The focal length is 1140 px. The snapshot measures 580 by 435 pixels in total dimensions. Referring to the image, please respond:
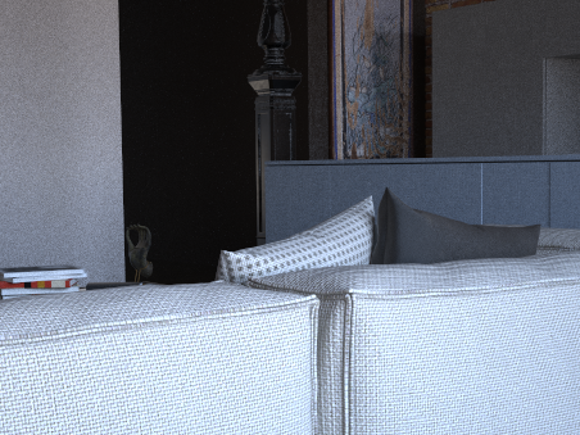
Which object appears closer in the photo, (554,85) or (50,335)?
(50,335)

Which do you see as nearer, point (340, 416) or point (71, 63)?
point (340, 416)

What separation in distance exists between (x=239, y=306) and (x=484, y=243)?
810 mm

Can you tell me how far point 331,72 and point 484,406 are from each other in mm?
6538

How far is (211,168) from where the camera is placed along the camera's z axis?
920cm

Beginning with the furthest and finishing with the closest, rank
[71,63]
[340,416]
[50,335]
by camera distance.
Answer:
[71,63] → [340,416] → [50,335]

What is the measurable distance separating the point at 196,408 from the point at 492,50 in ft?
20.0

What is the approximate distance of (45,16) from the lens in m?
6.92

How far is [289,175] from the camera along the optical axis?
5176 millimetres

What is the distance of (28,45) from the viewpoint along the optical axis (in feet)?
22.5

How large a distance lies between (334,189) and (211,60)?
444 centimetres

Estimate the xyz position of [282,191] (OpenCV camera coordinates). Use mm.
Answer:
(-35, -116, 5222)

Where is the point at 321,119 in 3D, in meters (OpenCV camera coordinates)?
(0.22, -0.69, 8.21)

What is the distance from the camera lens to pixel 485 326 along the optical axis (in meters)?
1.83

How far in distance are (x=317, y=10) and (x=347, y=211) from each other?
6.10 m

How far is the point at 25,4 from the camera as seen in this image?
683cm

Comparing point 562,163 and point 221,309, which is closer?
point 221,309

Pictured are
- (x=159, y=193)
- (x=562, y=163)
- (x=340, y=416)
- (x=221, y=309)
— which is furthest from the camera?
(x=159, y=193)

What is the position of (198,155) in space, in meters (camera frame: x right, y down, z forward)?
(-0.76, -0.51, 9.35)

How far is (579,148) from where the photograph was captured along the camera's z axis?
718 cm

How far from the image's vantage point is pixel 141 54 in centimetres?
1003

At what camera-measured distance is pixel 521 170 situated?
4090 mm

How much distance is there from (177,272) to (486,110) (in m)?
2.74
